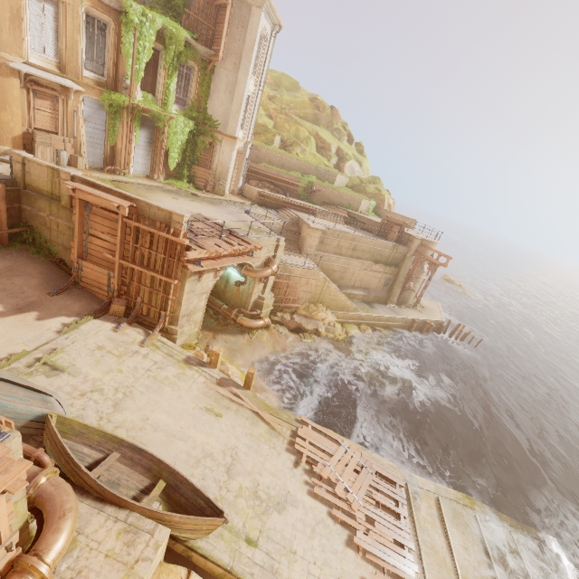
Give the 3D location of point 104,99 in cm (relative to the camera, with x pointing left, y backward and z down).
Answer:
(1082, -1694, -1114)

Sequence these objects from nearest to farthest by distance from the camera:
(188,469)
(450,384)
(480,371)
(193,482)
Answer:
(193,482) < (188,469) < (450,384) < (480,371)

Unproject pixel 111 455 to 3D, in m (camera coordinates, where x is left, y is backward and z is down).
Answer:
(5.05, -8.22, 4.71)

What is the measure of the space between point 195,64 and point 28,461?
2366 cm

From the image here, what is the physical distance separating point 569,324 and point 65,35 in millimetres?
85520

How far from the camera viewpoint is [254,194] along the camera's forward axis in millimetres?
25938

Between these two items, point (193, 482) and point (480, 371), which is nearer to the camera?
point (193, 482)

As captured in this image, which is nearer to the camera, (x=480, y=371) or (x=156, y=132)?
(x=156, y=132)

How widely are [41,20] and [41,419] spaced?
61.2ft

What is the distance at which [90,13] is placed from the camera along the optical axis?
1517 centimetres

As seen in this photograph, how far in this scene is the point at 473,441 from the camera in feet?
60.3

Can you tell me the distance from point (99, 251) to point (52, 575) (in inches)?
443

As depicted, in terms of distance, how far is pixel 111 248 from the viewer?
12.7 metres

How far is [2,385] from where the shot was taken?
767 cm

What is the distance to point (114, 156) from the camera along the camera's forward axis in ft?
61.1

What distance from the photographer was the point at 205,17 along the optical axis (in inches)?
731

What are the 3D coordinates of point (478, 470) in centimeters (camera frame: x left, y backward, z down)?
(-1070, -1642, 1029)

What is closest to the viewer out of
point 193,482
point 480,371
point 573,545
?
point 193,482

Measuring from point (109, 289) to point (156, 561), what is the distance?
34.1 feet

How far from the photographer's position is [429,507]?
12383 mm

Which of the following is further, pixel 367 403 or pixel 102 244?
pixel 367 403

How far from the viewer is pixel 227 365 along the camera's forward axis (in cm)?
1454

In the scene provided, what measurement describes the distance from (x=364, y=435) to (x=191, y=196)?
18.9 m
